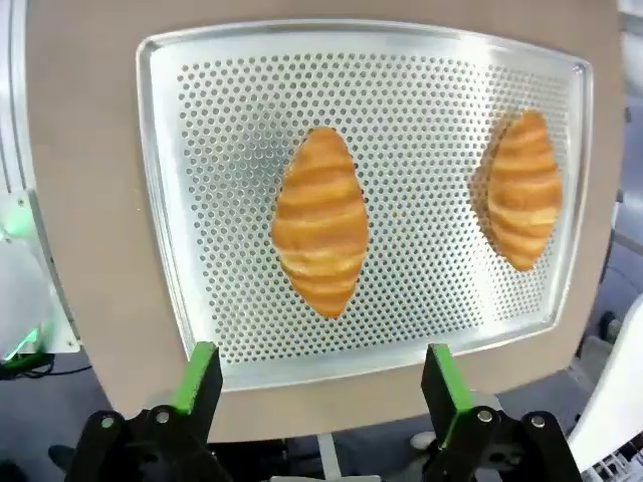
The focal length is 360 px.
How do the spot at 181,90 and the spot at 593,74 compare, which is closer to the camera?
spot at 181,90

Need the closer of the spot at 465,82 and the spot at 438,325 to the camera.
spot at 465,82

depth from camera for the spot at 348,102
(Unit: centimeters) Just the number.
25.9

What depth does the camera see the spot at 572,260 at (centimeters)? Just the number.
33.8

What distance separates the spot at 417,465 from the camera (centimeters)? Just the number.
184.7

